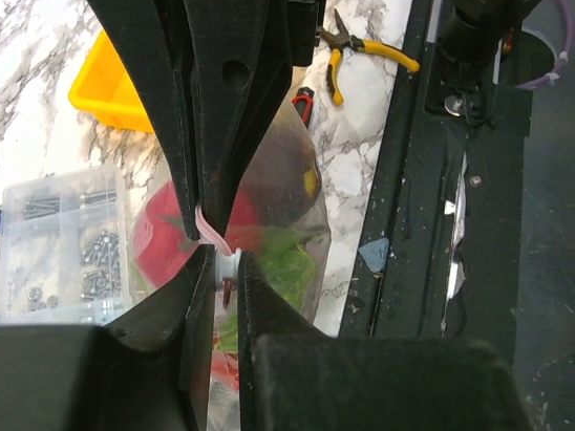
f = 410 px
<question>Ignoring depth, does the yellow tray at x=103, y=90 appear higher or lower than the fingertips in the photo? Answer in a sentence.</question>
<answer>In the photo, the yellow tray at x=103, y=90 appears higher than the fingertips.</answer>
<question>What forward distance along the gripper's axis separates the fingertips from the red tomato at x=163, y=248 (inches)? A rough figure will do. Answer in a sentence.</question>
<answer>The forward distance from the fingertips along the tool axis to the red tomato at x=163, y=248 is 2 inches.</answer>
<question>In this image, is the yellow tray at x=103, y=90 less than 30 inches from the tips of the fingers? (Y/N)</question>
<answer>Y</answer>
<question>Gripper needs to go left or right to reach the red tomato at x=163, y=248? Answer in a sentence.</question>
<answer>In the photo, the red tomato at x=163, y=248 is found to the left of the gripper.</answer>
